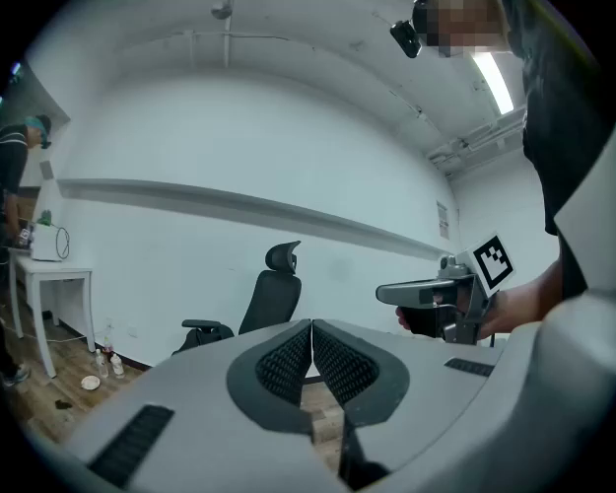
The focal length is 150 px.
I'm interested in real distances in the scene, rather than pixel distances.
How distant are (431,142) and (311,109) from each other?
181.8 centimetres

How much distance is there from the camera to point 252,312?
2.579 feet

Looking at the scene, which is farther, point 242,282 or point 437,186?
point 437,186

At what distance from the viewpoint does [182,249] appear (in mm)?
826

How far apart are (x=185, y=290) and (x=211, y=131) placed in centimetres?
113.6

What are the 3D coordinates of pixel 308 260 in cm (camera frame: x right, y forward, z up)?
(0.0, 112.8, -11.0)

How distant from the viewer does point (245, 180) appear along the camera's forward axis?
0.877 m

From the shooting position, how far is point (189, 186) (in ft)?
2.511

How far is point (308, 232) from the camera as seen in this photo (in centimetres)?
115.7

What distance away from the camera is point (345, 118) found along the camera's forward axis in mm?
1263

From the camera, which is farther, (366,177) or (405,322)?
(366,177)

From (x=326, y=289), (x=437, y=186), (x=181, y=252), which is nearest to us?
(x=181, y=252)

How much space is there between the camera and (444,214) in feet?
5.760

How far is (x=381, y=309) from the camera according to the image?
1.344 meters

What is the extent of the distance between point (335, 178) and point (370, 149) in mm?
662

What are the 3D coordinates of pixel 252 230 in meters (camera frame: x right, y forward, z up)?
(-0.391, 1.014, 0.116)

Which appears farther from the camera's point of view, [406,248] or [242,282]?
[406,248]

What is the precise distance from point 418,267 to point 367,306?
96.1 cm

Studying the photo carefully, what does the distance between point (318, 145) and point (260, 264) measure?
1060 millimetres

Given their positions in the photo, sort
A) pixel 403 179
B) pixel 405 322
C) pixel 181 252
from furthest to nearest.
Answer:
pixel 403 179
pixel 181 252
pixel 405 322

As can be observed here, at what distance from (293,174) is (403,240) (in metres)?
1.285

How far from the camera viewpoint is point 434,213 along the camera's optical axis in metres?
1.635

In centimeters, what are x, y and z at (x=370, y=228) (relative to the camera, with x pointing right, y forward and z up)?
(54.0, 123.3, 16.0)
